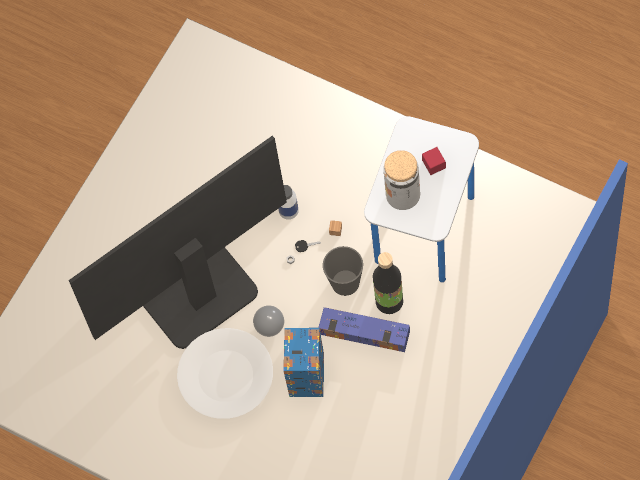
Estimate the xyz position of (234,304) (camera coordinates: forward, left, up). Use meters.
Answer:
(4.903, 0.184, -0.139)

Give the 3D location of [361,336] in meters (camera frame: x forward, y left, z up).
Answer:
(4.824, -0.088, -0.204)

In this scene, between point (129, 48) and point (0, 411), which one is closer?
point (0, 411)

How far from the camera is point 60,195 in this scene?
5735 mm

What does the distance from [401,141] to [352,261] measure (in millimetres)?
299

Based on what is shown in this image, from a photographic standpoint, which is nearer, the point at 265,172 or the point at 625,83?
the point at 265,172

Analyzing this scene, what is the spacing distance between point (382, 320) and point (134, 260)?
58.3 centimetres

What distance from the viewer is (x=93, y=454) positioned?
4798 mm

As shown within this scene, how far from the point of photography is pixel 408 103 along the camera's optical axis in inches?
227.37

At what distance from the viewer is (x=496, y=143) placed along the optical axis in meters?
5.714

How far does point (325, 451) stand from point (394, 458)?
14.5 cm

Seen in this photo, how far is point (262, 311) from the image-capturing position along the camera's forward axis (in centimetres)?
483.5

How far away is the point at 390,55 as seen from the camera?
19.141 ft

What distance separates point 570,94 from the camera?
5.756 meters

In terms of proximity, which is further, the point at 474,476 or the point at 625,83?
the point at 625,83

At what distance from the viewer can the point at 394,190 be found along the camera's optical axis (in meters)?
4.606

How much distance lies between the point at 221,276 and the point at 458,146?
1.974 ft
